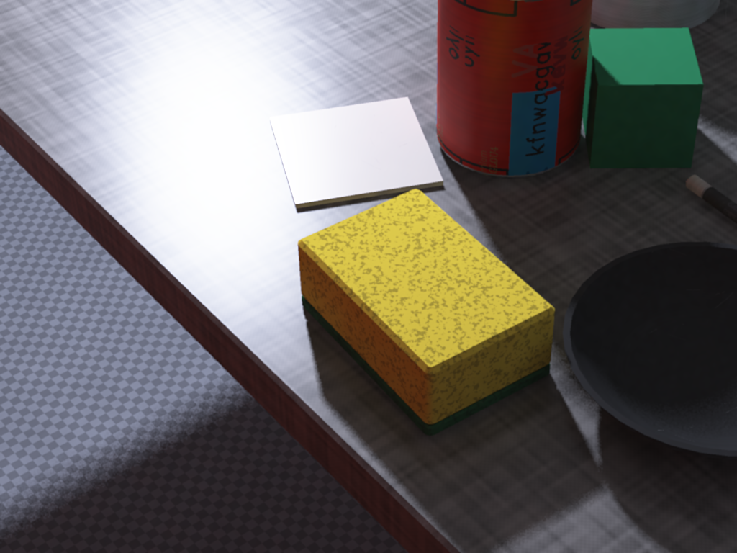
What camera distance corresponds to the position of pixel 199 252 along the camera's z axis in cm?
71.5

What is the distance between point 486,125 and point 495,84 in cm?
2.5

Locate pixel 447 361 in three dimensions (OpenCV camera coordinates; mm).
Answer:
(32, 34, 602)

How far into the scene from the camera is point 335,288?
2.110ft

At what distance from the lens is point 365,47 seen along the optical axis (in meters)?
0.845

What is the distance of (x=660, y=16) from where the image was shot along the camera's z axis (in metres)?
0.840

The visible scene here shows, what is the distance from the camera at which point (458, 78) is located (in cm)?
72.2

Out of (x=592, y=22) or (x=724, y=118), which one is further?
(x=592, y=22)

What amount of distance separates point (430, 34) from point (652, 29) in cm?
14.4

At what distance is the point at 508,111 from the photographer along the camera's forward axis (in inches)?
28.38

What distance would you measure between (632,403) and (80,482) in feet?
3.565

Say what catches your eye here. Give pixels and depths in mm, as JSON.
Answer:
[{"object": "sponge", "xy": [425, 309], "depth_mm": 624}, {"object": "tile", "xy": [354, 152], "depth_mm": 767}]

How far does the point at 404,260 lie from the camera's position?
64.8cm

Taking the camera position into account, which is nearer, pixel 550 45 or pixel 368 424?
pixel 368 424

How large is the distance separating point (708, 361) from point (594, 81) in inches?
6.41

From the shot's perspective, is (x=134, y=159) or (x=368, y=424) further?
(x=134, y=159)

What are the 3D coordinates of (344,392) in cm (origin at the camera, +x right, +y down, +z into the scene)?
(-1.0, 5.0, 64.4)

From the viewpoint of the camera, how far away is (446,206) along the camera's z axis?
73.7cm
